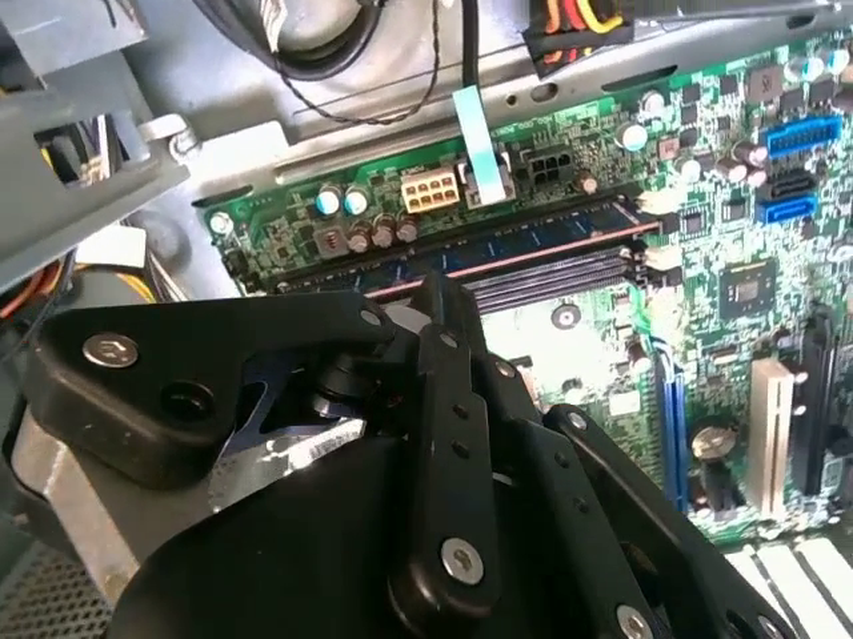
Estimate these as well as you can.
Q1. Quick one: is the small square chip @ (748, 285) under 4 centimetres wide?
A1. yes

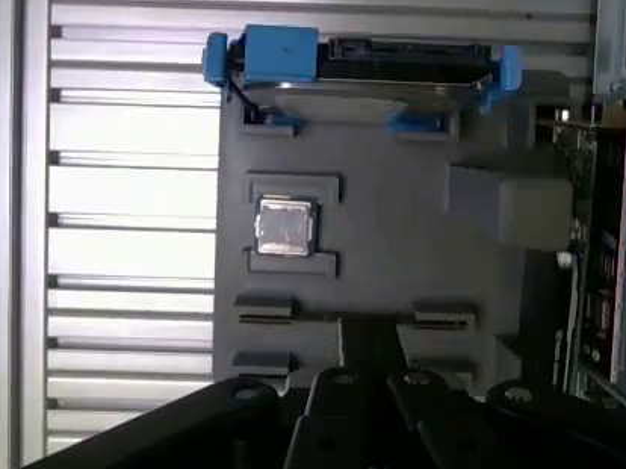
Q2. Quick one: is the square silver chip @ (285, 220) under 2 centimetres wide?
A2. no

